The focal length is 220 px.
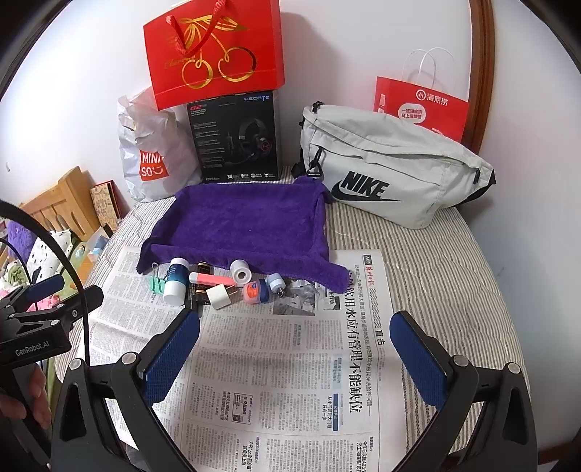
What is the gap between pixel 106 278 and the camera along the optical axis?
0.35 m

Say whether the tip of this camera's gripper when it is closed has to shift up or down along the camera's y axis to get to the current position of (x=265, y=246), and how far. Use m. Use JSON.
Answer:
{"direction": "up", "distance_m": 0.037}

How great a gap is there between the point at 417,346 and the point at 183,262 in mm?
357

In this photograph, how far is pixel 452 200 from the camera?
35.9cm

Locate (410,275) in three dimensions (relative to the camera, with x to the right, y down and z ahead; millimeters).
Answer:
(196, 49, 342)

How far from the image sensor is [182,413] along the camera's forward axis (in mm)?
198

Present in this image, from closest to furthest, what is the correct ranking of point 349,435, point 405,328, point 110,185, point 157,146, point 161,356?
point 161,356 → point 405,328 → point 349,435 → point 157,146 → point 110,185

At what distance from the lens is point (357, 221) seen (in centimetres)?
44.1

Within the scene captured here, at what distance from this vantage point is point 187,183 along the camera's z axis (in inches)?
21.29

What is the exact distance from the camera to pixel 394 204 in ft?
1.30

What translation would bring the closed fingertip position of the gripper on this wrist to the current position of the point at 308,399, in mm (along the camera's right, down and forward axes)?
(14, 146, 92)

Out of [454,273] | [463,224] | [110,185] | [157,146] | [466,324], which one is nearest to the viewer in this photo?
[466,324]

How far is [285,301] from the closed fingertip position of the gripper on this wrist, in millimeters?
199

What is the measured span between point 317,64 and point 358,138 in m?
0.24

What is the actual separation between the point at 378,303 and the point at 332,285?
0.08 meters

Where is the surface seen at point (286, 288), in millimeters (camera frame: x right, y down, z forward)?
(-13, 63, 338)

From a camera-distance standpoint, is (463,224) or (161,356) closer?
(161,356)

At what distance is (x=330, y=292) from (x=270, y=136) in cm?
37.1

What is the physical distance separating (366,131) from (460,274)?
1.095 ft

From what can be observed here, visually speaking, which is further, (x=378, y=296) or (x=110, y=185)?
(x=110, y=185)

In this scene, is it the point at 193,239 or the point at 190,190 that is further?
the point at 190,190

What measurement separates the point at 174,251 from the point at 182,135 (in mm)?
312

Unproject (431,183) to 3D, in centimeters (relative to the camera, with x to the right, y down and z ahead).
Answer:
(24.7, -11.5, 33.9)

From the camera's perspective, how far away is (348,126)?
0.39m

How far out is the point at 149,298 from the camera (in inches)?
12.77

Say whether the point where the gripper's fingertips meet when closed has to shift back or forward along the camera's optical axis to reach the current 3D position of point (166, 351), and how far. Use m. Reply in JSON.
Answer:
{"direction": "back", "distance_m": 0.057}

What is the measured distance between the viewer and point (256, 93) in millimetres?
395
